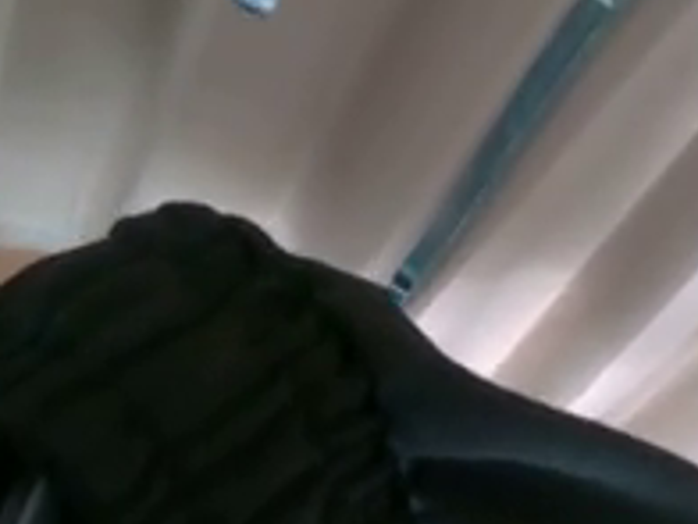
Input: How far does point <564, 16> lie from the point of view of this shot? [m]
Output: 0.779 m
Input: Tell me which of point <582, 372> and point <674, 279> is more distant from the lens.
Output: point <582, 372>
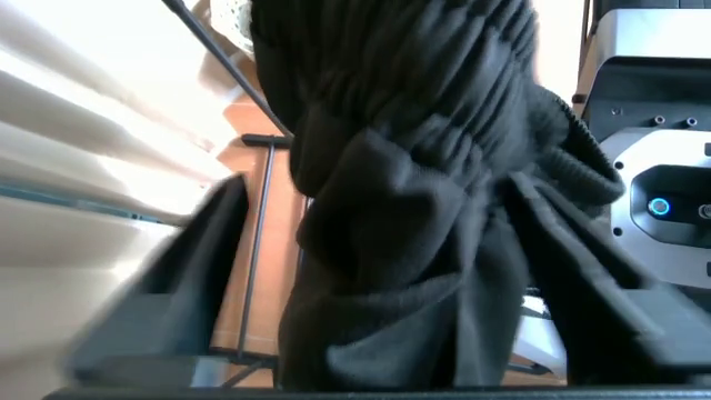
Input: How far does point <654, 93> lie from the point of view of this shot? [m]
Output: 0.345 m
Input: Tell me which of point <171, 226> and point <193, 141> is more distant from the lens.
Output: point <193, 141>
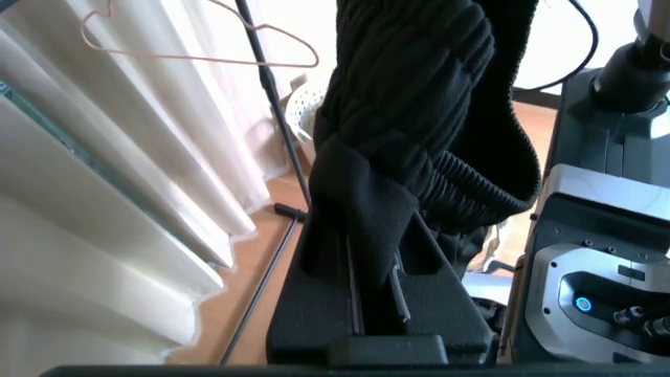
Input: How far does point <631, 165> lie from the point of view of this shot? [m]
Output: 0.477 m
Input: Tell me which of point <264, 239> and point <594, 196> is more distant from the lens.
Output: point <264, 239>
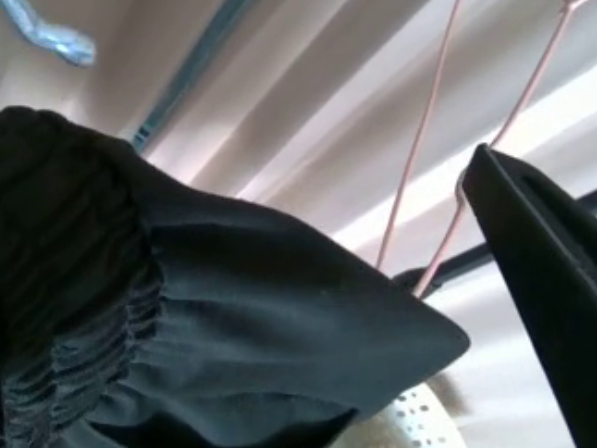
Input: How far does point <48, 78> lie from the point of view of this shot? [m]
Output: 1.013 m
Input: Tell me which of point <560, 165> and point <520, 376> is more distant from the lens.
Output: point <520, 376>
